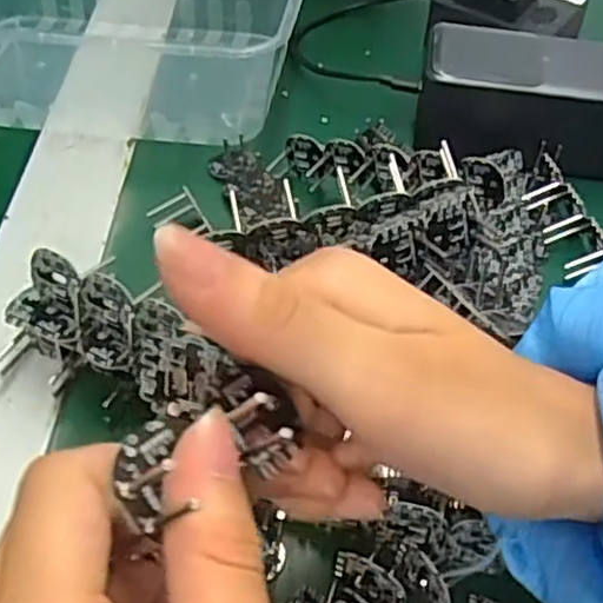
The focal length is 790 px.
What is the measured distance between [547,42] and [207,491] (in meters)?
0.326

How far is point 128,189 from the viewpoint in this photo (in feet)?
1.250

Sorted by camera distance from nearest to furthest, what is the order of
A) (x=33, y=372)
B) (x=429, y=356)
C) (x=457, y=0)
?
(x=429, y=356) < (x=33, y=372) < (x=457, y=0)

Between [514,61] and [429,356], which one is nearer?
[429,356]

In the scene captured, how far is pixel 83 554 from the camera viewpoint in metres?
0.131

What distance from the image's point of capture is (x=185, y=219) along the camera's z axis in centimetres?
35.7

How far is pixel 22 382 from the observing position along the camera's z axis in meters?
0.301

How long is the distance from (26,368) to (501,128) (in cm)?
24.6

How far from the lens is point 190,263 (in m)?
0.158

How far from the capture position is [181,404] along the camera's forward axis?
169 millimetres

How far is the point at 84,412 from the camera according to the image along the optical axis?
292 mm

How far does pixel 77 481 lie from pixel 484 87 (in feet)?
0.953

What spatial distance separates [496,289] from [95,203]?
7.45 inches

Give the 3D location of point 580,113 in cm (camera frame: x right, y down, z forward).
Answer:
(13.4, -9.0, 36.8)

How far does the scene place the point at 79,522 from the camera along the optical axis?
0.445 feet

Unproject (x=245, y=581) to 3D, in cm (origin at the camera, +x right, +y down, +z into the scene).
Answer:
(-0.9, 4.8, 13.7)

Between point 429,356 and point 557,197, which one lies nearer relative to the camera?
point 429,356

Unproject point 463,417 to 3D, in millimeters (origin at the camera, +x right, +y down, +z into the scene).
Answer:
(34, 24, 163)

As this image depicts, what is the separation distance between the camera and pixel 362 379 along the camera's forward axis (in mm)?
159

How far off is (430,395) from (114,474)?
0.064 m

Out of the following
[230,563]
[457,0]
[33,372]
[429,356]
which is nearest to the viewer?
[230,563]

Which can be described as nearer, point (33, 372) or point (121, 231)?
point (33, 372)

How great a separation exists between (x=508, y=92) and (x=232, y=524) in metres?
0.285
